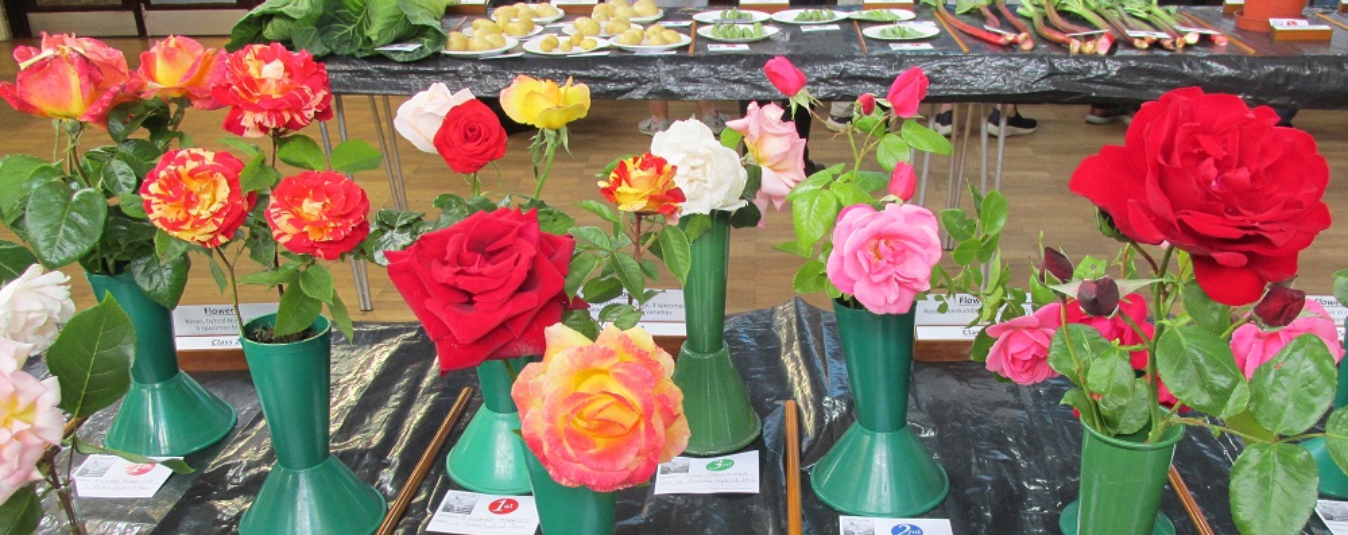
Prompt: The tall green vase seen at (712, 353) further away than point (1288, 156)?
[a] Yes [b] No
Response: [a]

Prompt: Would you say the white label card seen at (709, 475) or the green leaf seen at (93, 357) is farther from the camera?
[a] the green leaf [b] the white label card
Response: [b]

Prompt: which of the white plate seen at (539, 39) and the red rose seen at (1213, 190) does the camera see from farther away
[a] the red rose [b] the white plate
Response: [b]

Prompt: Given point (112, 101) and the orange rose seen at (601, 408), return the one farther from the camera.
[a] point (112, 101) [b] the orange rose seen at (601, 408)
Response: [a]

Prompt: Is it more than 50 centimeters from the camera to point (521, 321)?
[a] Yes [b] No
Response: [a]

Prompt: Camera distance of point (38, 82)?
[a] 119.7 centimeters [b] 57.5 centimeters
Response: [a]

